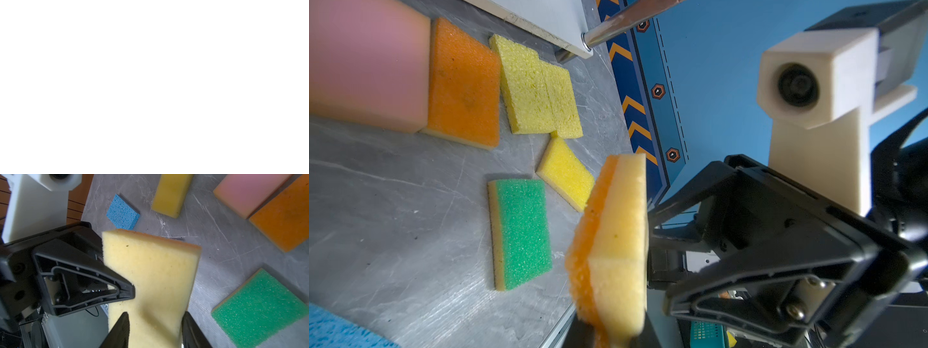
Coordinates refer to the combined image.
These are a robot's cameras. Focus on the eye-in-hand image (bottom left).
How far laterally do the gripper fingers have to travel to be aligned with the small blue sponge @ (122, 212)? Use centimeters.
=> My estimate is 9.5cm left.
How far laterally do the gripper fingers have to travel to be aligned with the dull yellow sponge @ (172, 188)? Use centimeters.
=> My estimate is 4.2cm right.
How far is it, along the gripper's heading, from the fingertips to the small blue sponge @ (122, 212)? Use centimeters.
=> Roughly 33.1cm.
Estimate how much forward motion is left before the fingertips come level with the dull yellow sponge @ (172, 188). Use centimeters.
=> About 24.8cm, forward only.
